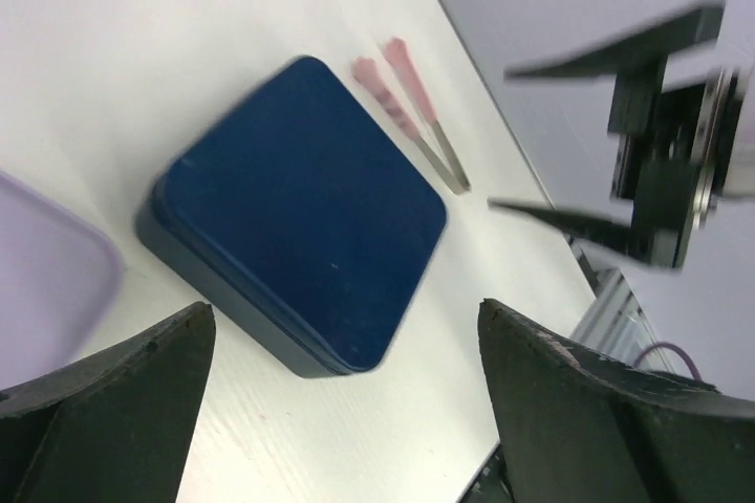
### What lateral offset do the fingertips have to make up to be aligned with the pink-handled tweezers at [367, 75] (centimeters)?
right: 2

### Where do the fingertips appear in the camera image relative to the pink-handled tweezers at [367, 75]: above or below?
below

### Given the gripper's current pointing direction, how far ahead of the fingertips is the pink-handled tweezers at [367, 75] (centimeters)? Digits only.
34

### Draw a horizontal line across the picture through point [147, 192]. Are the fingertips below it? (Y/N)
Y

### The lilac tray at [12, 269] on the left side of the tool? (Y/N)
Y

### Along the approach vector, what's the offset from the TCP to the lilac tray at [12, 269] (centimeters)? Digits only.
8

